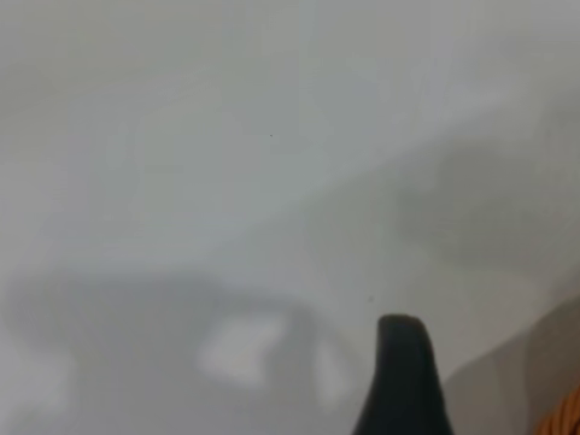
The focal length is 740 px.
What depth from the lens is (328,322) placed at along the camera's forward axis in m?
0.364

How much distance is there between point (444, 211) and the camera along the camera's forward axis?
0.376 metres

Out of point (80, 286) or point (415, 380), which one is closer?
point (415, 380)

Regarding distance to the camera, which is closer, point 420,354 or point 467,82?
point 420,354

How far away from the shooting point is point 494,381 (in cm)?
36.4

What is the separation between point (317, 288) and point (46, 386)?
13.3 cm

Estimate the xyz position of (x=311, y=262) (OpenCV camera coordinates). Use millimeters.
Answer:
(11, 22, 368)

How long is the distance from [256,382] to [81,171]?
0.433ft

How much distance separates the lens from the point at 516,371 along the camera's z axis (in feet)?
1.200

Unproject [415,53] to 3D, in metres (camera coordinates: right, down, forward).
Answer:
(0.066, -0.087, 0.388)

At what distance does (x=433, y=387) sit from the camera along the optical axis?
100 mm

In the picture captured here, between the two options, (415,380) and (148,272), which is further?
(148,272)

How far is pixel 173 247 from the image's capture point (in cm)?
36.1

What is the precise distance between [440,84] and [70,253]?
205 millimetres

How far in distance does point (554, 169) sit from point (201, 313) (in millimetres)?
196

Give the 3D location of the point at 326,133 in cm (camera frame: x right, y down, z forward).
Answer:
(1.9, -4.4, 37.8)

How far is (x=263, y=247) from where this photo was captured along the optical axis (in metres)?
0.366

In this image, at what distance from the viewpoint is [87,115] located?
36.5 cm

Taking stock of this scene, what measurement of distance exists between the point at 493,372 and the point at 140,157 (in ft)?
0.668

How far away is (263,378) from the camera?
356 millimetres

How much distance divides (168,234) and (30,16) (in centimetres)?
12.8
